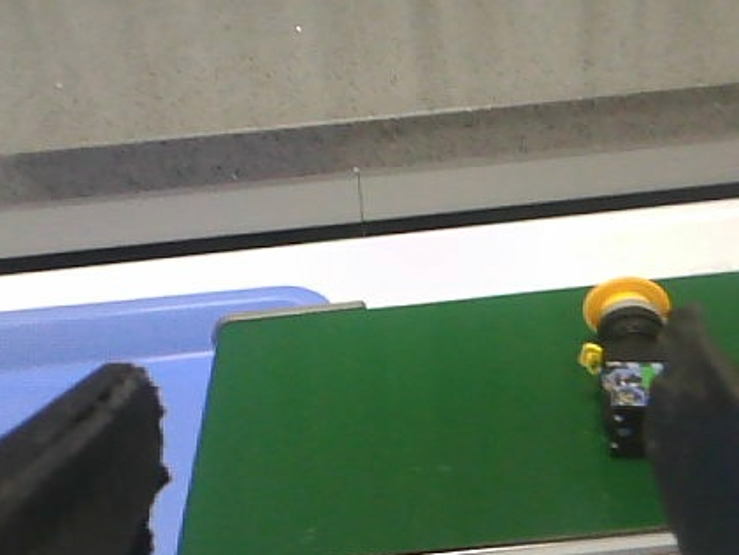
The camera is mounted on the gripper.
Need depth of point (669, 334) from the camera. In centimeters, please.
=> The distance between the lens and point (669, 334) is 11.4 cm.
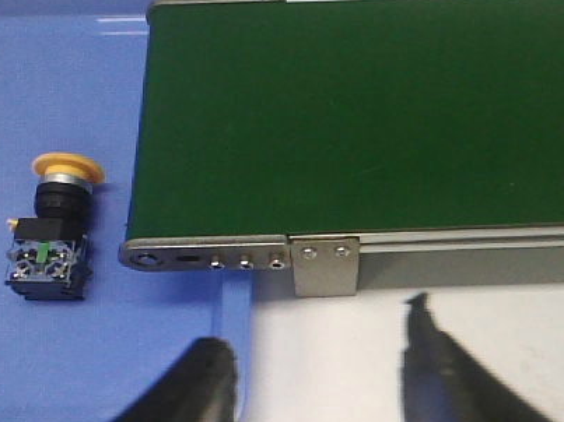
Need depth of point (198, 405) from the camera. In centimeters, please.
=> The distance between the lens and point (198, 405) is 10.0 cm.
